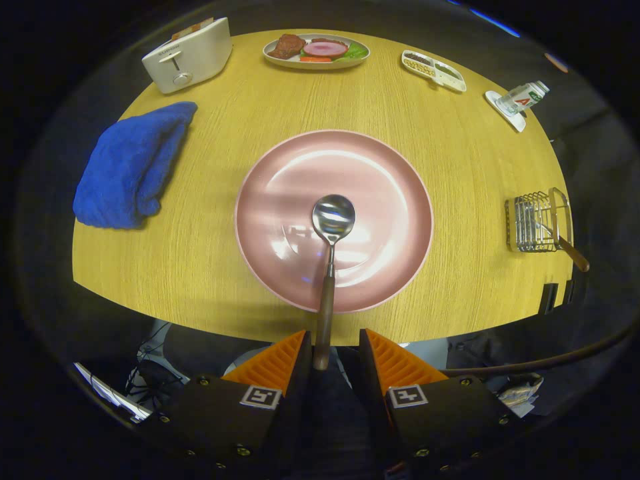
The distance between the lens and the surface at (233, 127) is 236 millimetres.
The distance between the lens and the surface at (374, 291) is 217 millimetres.
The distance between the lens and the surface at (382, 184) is 233 millimetres.
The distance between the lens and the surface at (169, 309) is 205 millimetres.
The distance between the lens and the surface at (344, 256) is 224 millimetres.
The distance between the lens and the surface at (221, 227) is 223 millimetres.
